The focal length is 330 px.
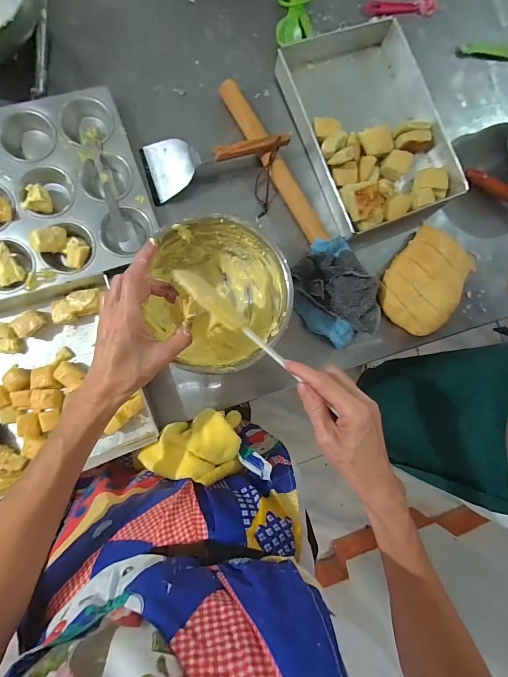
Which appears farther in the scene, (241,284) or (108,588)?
(241,284)

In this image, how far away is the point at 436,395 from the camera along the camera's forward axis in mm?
586

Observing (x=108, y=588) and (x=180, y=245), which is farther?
(x=180, y=245)

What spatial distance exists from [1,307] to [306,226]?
0.45 metres

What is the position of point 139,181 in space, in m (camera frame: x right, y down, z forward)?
(-0.165, -0.227, 0.481)

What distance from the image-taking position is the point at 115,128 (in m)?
0.48

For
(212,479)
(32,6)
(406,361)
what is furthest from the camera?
(406,361)

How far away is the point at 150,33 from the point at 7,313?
1.598 feet

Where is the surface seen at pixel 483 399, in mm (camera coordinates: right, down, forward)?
(354, 94, 513)

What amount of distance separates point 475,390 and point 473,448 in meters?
0.09

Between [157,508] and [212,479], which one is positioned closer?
[157,508]

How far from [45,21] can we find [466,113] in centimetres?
70.5

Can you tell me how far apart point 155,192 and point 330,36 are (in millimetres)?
379

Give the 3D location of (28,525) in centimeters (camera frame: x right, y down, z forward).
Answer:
(-17.9, 14.9, 26.5)

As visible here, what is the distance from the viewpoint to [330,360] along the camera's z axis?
20.79 inches

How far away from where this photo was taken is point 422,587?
280mm

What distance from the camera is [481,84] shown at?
1.976 ft

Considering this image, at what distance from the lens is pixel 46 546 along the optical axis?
27.8cm

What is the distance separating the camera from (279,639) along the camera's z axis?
18.5 centimetres

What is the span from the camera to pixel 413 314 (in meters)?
0.53

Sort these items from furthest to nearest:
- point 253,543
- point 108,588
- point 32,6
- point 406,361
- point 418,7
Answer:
point 406,361, point 418,7, point 32,6, point 253,543, point 108,588

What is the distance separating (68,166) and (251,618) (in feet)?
1.80

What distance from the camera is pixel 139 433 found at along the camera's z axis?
0.48 meters
